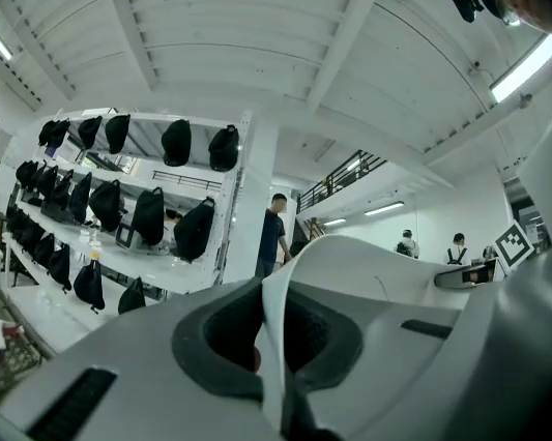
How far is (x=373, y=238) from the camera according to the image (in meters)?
4.185

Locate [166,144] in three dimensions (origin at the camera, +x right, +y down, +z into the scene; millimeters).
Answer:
(-514, -355, 578)

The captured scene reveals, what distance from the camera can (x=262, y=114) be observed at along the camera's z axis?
1.329 m

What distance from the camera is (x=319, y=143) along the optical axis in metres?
5.858

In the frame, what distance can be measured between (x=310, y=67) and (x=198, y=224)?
165.4 cm

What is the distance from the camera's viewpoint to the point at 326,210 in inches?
187.23

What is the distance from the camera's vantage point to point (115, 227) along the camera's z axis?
0.524 metres

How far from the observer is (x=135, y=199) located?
102.8 centimetres

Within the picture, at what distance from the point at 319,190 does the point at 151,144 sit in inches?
221.56

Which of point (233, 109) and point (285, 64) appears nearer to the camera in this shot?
point (285, 64)

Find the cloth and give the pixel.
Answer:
(379, 277)

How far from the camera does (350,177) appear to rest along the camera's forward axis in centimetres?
410.5

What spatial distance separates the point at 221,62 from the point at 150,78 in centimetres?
84.2

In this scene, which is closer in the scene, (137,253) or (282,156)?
(137,253)

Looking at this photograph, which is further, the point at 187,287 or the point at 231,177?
the point at 231,177

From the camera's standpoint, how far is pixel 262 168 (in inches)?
49.05

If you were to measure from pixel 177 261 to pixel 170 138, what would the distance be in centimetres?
80.7

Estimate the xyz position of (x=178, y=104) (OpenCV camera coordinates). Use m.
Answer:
(-1.061, -1.291, 1.255)
